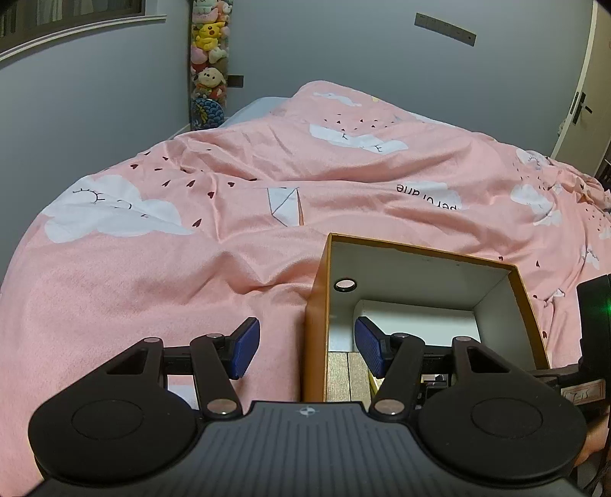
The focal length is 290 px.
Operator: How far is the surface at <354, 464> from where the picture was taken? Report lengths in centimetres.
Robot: Approximately 4.3 cm.
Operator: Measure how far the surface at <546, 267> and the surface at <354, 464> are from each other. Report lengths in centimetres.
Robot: Around 57.7 cm.
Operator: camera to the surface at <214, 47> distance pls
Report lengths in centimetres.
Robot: The surface at <214, 47> sits about 139.8 cm away.
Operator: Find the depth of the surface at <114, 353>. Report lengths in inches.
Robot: The surface at <114, 353> sits about 6.0 in away.
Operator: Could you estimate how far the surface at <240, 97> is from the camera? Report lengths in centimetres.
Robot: That's 179.9 cm.
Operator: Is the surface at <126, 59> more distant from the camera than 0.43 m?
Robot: Yes.
